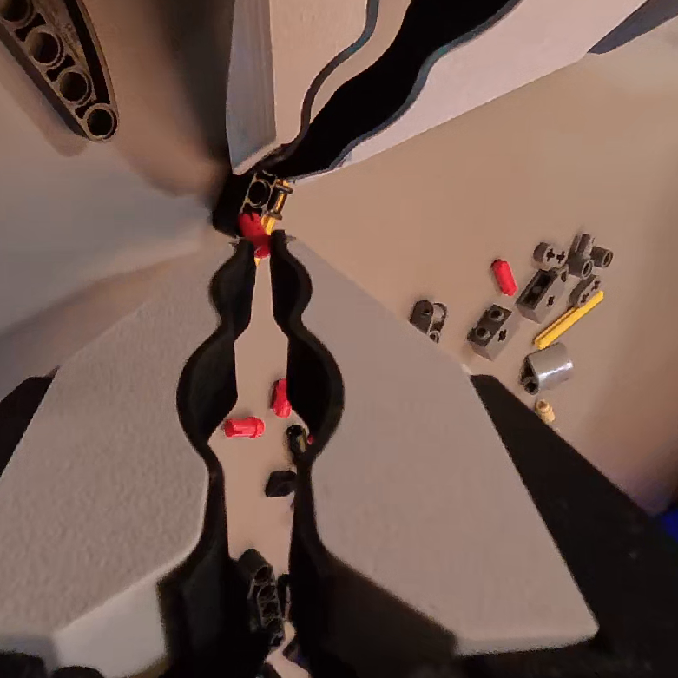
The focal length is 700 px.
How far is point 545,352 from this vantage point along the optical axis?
281 mm

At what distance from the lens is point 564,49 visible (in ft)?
0.390

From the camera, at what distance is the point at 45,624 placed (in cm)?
6.2

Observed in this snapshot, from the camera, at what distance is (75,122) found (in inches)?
4.76

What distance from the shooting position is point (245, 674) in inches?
8.80

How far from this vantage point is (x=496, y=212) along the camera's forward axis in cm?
22.9

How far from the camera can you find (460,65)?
11.9 cm
